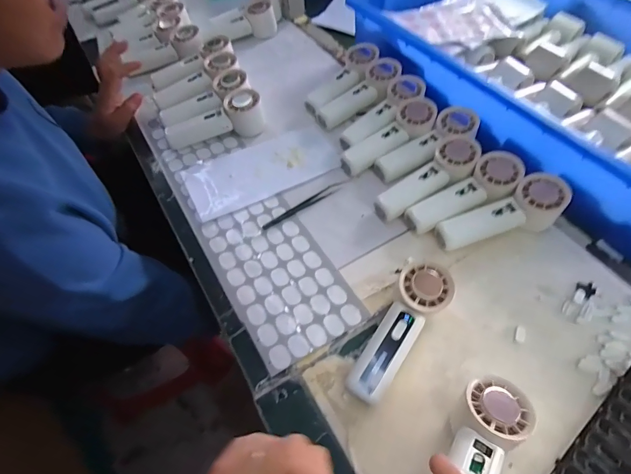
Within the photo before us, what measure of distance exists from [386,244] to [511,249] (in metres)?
0.156

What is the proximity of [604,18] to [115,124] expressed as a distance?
0.959 metres

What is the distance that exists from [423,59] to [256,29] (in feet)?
1.376

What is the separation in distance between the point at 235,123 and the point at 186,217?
18.3 cm

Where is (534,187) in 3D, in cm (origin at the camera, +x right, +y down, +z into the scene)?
(27.4, -6.1, 44.3)

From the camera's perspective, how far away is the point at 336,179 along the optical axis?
0.540m

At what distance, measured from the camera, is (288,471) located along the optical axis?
0.538 ft

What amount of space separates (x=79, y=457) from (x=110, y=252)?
3.498 ft

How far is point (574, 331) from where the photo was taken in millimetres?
383

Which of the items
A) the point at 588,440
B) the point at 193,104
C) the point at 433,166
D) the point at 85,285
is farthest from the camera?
the point at 193,104

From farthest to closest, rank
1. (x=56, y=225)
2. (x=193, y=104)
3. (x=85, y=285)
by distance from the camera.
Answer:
1. (x=193, y=104)
2. (x=85, y=285)
3. (x=56, y=225)

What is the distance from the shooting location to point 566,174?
0.463 meters

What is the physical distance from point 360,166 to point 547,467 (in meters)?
0.407

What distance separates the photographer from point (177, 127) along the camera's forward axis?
60.4 centimetres

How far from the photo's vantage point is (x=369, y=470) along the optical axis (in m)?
0.325

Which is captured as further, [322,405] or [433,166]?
[433,166]

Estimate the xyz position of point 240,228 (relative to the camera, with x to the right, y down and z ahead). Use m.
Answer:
(-0.103, -0.012, 0.496)

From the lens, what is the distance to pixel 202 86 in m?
0.696

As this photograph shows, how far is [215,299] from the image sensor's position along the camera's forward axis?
43.6 cm

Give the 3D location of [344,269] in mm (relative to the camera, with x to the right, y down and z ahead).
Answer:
(37, 41, 449)

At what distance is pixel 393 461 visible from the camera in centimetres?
32.9

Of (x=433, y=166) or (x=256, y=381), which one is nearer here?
(x=256, y=381)
